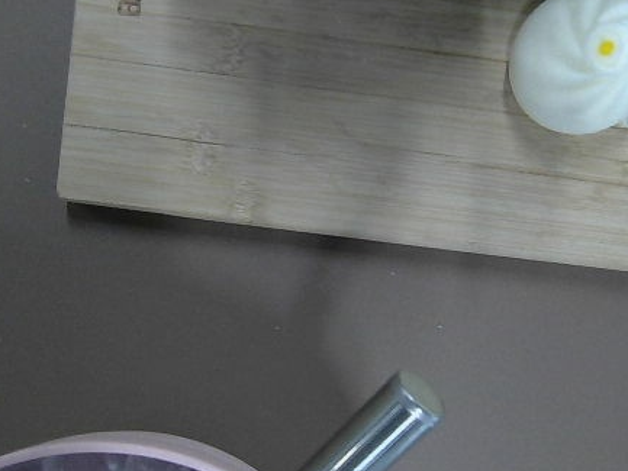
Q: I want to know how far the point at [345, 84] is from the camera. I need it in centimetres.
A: 30.4 cm
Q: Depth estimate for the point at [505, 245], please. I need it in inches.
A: 12.1 in
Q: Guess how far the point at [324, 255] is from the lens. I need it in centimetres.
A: 31.9 cm
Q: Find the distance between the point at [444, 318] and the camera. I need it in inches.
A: 12.6 in
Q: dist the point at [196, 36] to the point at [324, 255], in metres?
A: 0.114 m
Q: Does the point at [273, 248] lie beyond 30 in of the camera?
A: No
